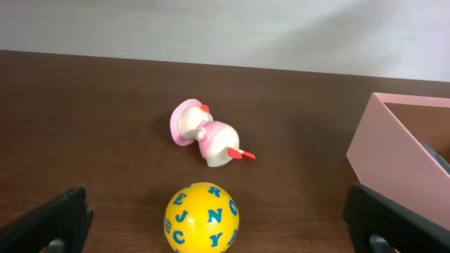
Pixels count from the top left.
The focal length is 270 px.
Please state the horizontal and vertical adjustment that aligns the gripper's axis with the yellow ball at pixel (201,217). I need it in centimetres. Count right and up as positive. -1.5, -10.6
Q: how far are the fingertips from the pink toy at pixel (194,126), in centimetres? 25.7
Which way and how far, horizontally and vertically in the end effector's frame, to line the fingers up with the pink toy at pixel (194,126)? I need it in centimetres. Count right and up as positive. -3.3, -10.7
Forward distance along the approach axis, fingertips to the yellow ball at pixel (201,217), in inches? 3.4
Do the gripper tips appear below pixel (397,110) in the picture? yes
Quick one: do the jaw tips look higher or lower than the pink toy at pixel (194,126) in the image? lower
